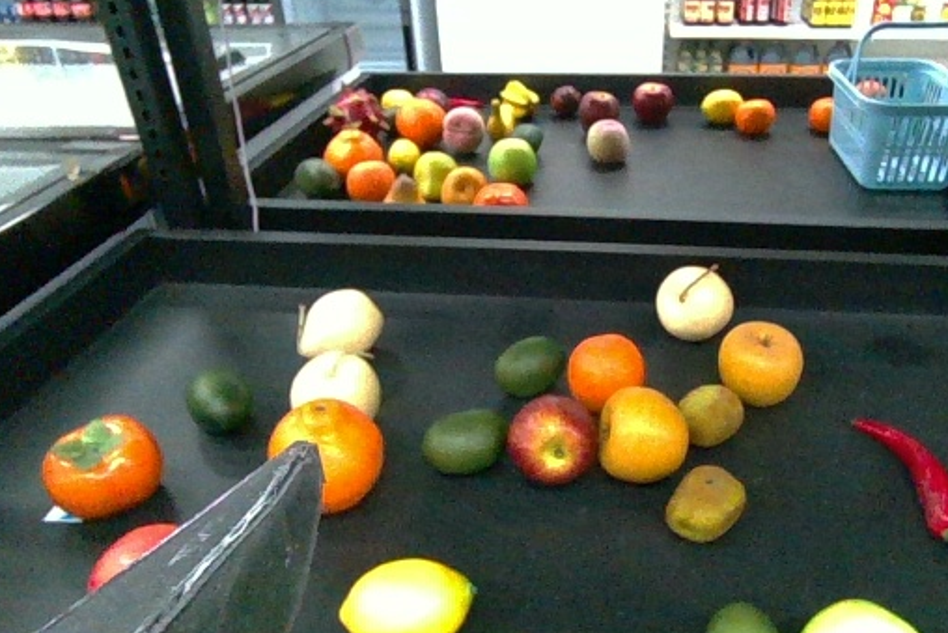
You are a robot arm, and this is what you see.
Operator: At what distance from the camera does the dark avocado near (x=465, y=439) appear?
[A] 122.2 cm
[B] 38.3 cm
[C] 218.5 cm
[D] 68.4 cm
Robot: D
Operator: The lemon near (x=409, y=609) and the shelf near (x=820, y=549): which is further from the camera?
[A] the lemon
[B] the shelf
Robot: B
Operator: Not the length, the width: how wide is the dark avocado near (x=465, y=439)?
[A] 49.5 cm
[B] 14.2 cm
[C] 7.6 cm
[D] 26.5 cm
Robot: C
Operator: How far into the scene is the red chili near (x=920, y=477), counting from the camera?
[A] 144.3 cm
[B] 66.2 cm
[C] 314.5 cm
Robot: B
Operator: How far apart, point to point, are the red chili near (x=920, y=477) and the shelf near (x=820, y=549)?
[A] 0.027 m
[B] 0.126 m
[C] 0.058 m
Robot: B
